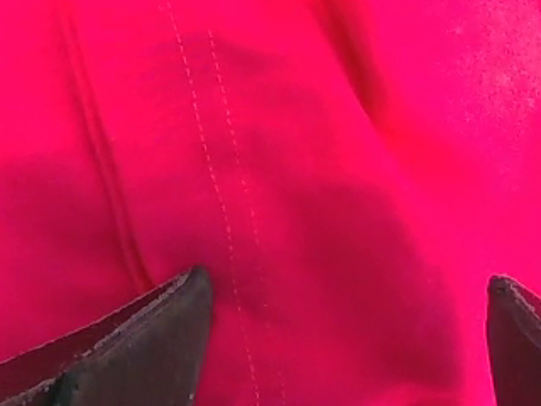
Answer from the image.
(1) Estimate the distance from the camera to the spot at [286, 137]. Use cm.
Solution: 15 centimeters
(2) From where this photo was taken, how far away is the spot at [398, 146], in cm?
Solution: 16 centimeters
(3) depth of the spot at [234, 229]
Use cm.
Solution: 15 centimeters
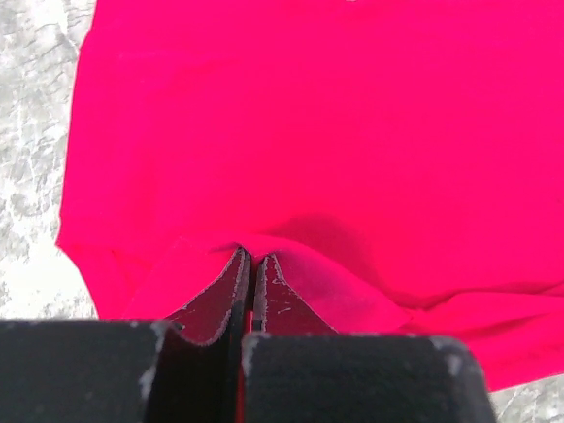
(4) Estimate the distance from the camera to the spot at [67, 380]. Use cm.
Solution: 3 centimeters
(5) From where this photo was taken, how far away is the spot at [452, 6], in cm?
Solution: 34 centimeters
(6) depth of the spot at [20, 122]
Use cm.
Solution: 27 centimeters
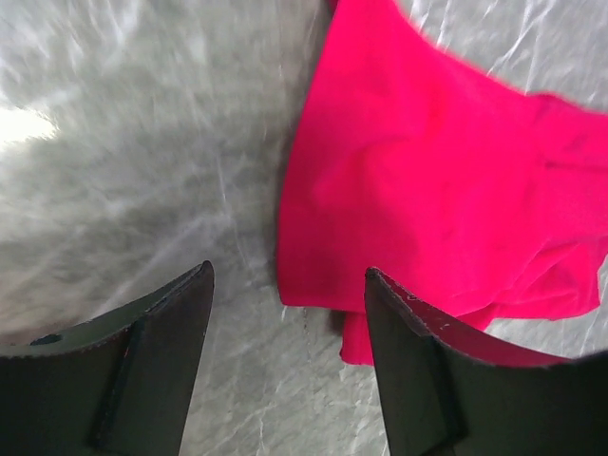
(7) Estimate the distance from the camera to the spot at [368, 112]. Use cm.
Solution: 18 centimeters
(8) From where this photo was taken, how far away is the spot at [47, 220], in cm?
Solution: 14 centimeters
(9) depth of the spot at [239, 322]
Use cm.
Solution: 19 centimeters
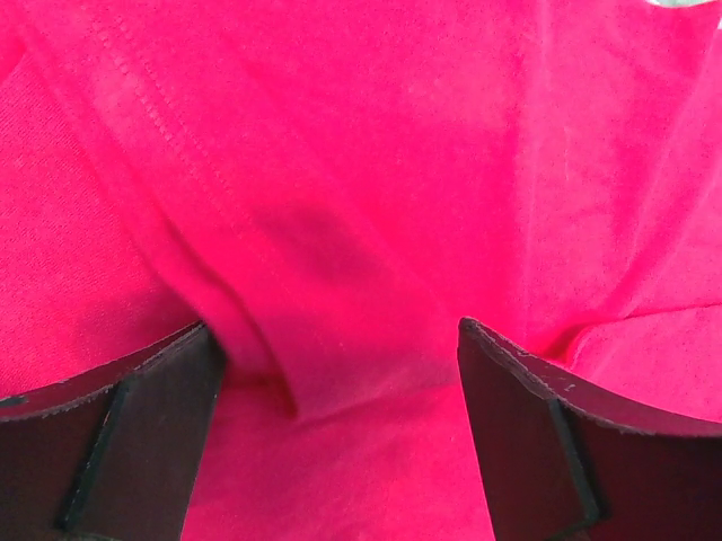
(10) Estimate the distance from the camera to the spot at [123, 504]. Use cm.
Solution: 9 centimeters
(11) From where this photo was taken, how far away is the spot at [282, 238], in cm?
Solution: 16 centimeters
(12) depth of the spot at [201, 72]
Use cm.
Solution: 14 centimeters
